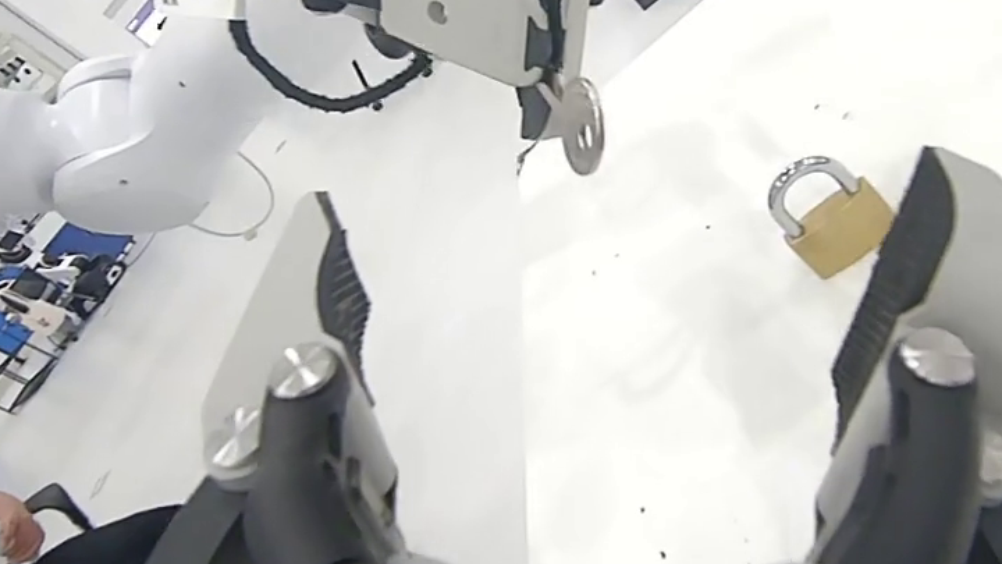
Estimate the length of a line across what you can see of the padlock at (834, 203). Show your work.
Physical size ≈ 4.2 cm
Opposite edges: (791, 247), (859, 179)
Size in pixels = √((859 − 791)² + (247 − 179)²) = 96 px
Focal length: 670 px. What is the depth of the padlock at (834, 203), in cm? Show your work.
Distance = focal length × physical size ÷ size in pixels = 670 × 4.2 ÷ 96 = 29.3 cm
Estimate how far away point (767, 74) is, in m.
0.438
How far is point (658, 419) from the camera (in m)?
0.335
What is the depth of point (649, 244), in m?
0.422
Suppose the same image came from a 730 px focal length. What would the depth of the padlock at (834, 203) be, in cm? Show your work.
Distance = focal length × physical size ÷ size in pixels = 730 × 4.2 ÷ 96 = 31.9 cm
